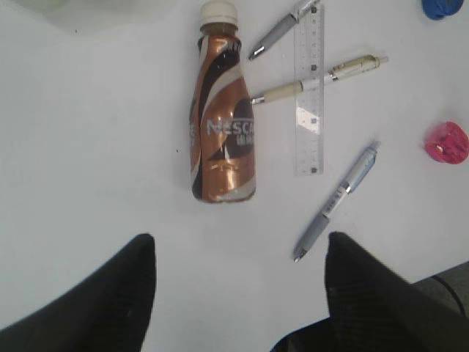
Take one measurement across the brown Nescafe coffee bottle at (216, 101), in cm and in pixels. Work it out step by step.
Physical span ≈ 4.8 cm
Opposite edges: (192, 102), (249, 100)
Span in pixels = sqrt((249 - 192)^2 + (102 - 100)^2) = 57 px
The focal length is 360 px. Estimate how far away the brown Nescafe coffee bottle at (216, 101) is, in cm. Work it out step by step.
Distance = focal length * physical span / span in pixels = 360 * 4.8 / 57 = 30.3 cm
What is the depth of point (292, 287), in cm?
37.4
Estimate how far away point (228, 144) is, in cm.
29.2
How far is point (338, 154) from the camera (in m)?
0.367
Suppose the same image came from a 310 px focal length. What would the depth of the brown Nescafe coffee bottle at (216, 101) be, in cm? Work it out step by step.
Distance = focal length * physical span / span in pixels = 310 * 4.8 / 57 = 26.1 cm
